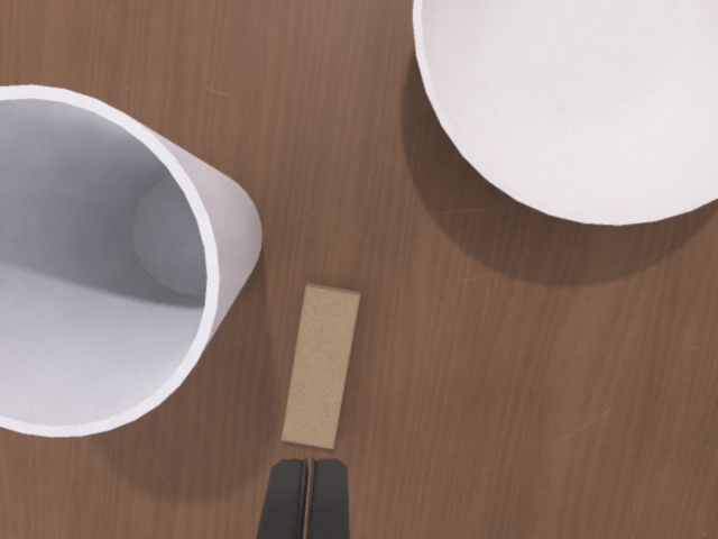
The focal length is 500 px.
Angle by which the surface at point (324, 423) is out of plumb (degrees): 90
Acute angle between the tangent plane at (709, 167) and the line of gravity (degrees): 32
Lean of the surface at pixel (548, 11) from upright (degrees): 90
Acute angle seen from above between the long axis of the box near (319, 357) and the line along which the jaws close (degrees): 80
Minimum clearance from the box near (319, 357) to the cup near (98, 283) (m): 0.025
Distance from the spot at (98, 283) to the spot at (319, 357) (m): 0.098
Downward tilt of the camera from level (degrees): 81
